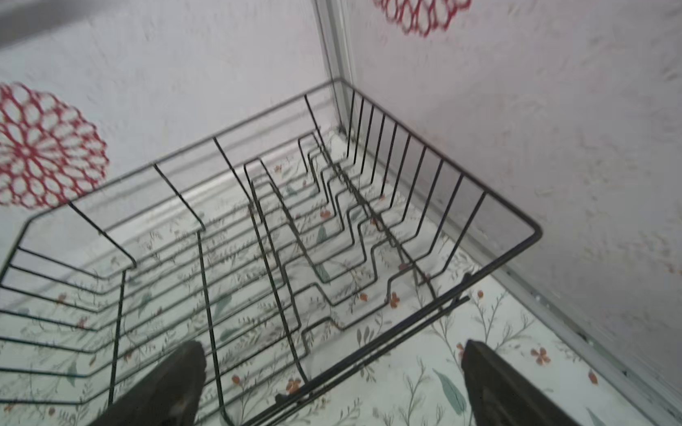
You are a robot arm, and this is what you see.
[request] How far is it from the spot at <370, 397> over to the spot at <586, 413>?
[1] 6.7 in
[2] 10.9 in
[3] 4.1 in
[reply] [1]
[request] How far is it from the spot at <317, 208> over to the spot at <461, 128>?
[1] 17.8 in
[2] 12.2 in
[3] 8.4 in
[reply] [3]
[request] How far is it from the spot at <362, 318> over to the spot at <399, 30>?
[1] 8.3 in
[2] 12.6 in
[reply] [2]
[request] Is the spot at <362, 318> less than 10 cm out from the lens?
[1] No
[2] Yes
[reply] [1]
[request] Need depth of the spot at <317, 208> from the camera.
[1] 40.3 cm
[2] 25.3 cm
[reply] [1]
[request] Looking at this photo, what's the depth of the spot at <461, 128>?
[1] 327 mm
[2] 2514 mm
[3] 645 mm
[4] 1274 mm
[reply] [1]
